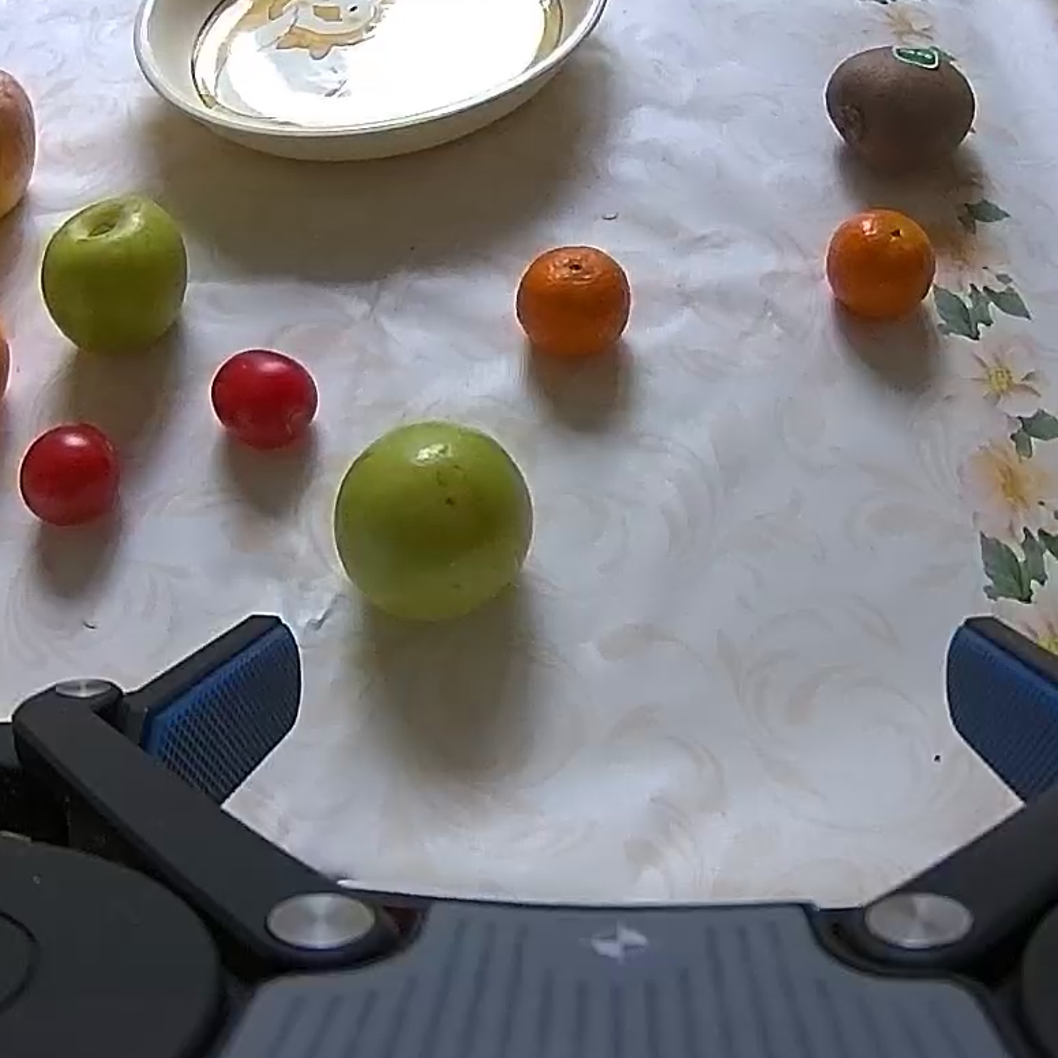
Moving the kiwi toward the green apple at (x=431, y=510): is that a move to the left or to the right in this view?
Left

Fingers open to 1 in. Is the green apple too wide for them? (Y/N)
Y

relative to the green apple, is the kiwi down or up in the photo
Up

